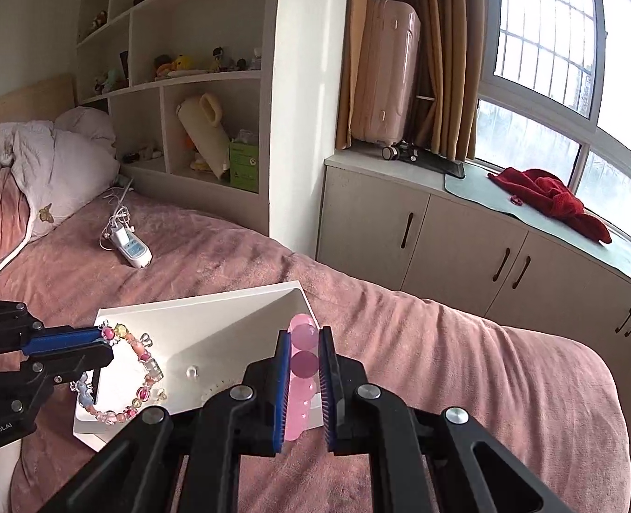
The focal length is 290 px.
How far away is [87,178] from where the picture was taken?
69.4 cm

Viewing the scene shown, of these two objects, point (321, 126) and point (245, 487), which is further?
point (321, 126)

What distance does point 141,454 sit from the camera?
4.7cm

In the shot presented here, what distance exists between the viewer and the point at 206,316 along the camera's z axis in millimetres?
355

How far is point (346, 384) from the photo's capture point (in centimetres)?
8.4

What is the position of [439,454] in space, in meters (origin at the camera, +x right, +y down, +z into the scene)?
(0.034, 0.053, 0.058)

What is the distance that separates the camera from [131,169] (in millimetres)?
837

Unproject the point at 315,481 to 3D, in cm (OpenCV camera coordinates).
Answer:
(0.3, 24.7, 24.4)

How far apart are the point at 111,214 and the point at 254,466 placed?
2.520 ft

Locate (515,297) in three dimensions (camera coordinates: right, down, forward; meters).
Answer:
(0.711, 0.137, 0.828)

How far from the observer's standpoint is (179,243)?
1.937 feet

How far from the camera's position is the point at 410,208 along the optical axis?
877mm

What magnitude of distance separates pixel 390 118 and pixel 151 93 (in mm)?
891

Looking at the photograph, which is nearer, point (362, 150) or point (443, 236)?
point (443, 236)

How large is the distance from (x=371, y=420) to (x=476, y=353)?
42.1 cm

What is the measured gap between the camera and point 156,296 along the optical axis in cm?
46.0

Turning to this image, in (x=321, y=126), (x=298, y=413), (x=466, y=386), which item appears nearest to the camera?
(x=298, y=413)

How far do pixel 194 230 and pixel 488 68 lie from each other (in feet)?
4.555

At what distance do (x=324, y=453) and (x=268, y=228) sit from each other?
0.547m

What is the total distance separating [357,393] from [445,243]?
90.3cm

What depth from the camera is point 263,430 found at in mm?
67

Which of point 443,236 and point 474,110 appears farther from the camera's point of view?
point 474,110

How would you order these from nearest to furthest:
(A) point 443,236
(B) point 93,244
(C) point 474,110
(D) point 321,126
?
(B) point 93,244 → (D) point 321,126 → (A) point 443,236 → (C) point 474,110
